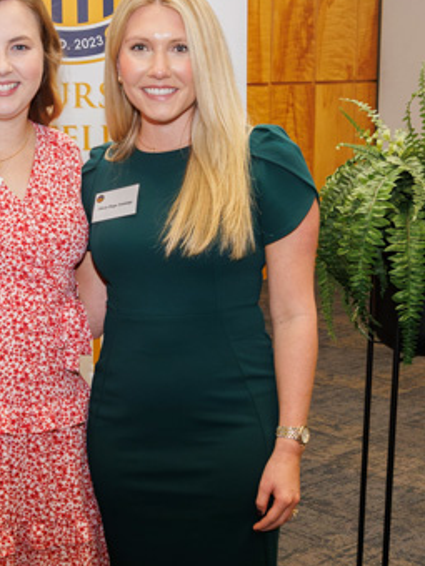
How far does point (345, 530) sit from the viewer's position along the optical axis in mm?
3582

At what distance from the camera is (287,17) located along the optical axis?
7756 millimetres

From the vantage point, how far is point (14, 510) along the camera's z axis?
1.79 metres

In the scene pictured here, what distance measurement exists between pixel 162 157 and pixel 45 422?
18.9 inches

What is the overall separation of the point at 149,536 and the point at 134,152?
649mm

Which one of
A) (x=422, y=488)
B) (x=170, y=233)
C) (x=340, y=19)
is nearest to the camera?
(x=170, y=233)

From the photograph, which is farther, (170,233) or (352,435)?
(352,435)

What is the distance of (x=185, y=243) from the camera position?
1691 millimetres

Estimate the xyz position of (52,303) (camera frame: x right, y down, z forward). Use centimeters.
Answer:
(-27, 3, 179)

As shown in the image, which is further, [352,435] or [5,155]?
[352,435]

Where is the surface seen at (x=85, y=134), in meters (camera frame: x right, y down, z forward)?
(-0.30, -0.35, 2.53)

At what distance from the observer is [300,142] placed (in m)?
8.02

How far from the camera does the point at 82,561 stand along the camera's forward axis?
6.03 feet

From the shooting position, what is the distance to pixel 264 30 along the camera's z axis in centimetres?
762

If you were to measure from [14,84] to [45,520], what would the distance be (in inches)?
29.1

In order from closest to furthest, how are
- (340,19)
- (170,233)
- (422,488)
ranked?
(170,233) < (422,488) < (340,19)

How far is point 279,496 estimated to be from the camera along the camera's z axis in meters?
1.75

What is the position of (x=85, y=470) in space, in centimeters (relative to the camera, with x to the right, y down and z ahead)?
(-22, 33, 186)

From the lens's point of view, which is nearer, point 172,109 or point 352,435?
point 172,109

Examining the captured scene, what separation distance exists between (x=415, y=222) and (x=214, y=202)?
0.43 metres

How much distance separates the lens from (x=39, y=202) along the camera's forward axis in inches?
69.8

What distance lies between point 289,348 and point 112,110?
500 mm

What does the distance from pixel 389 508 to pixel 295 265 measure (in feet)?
2.59
